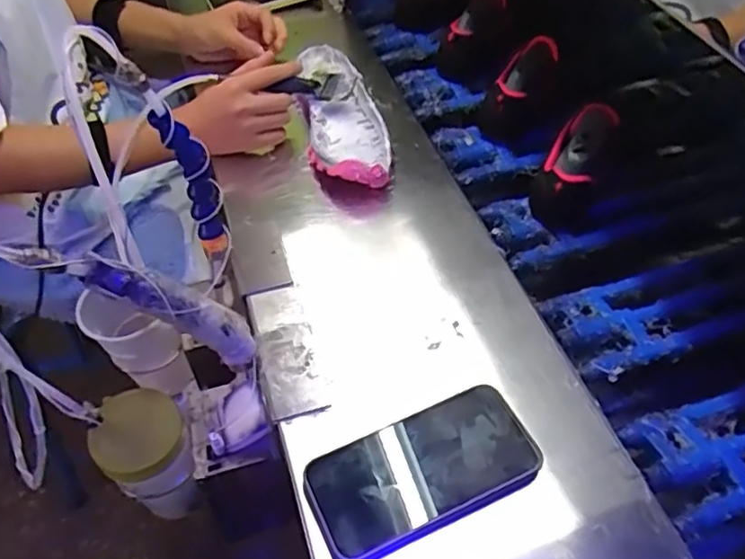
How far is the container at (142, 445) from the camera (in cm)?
55.3
